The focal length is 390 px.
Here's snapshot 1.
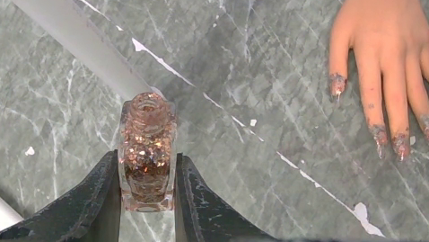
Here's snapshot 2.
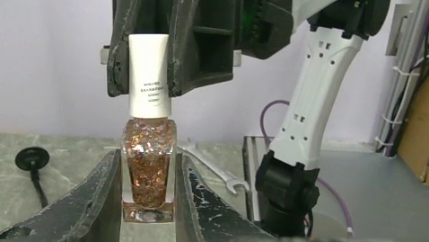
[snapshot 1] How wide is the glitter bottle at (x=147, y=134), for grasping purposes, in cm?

2 cm.

